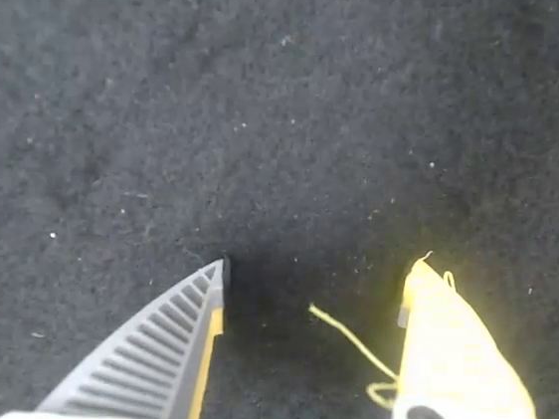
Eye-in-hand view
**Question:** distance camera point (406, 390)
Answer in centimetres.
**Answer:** 8.3cm.

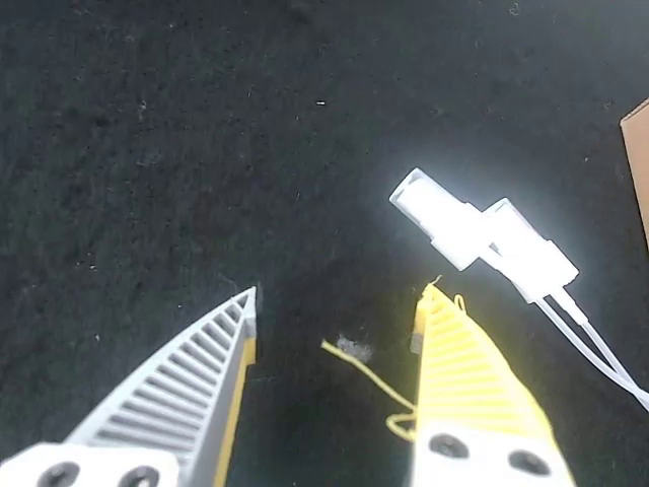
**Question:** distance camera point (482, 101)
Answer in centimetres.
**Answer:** 23.7cm.

